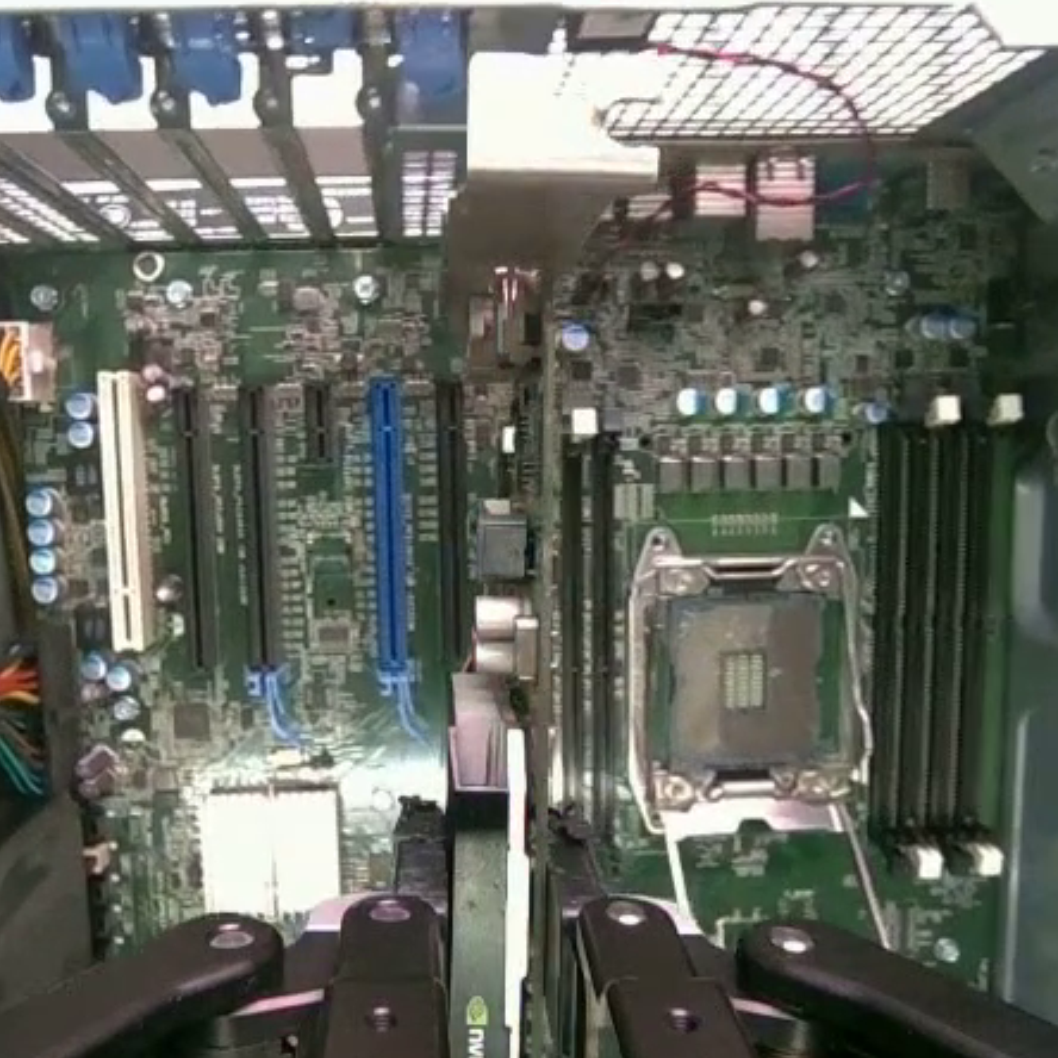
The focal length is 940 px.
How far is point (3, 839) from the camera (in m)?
0.24
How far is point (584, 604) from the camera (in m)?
0.31
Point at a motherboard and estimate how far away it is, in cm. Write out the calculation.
Pixel: (308, 501)
Opposite edges: (32, 559), (1002, 582)
Size in pixels = √((1002 − 32)² + (582 − 559)²) = 970 px
Actual size ≈ 31.6 cm
Distance from the camera = focal length × actual size ÷ size in pixels = 940 × 31.6 ÷ 970 = 30.6 cm
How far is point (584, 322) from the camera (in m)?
0.30
